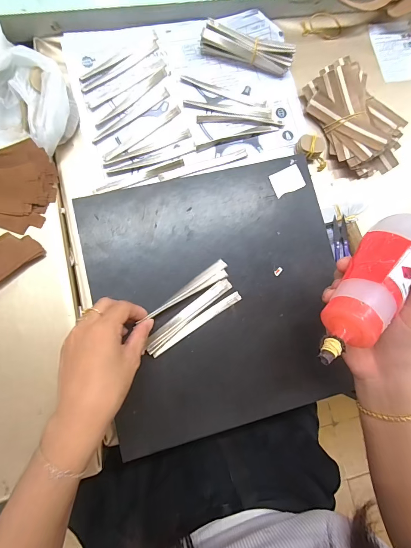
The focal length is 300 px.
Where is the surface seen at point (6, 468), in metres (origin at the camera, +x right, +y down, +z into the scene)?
(-0.213, 0.208, 0.319)

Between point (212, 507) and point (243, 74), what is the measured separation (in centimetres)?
55.2

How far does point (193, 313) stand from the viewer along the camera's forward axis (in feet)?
1.144

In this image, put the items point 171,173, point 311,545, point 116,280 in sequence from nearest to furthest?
point 311,545
point 116,280
point 171,173

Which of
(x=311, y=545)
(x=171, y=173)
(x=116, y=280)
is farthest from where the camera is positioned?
(x=171, y=173)

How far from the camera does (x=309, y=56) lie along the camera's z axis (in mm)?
437

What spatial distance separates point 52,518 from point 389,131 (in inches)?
22.06

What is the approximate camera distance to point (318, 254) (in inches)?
14.93

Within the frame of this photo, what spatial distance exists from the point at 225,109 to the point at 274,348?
32.3 cm

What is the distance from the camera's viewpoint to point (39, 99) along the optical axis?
34.1cm

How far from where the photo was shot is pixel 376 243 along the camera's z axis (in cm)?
26.2

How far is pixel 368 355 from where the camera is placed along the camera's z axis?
28.6 cm

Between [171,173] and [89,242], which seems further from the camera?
[171,173]

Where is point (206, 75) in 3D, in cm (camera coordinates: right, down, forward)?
(0.1, -27.3, 41.2)

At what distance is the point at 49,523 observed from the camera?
0.238 meters

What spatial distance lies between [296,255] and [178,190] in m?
0.168

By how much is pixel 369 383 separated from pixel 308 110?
0.360m

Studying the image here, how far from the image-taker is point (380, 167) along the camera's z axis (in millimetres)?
411

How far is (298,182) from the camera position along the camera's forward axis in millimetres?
385

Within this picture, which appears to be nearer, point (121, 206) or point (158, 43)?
point (121, 206)

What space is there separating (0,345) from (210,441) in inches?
11.34

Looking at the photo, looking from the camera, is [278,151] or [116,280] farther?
[278,151]

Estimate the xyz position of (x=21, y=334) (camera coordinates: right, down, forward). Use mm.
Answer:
(-211, 69, 342)
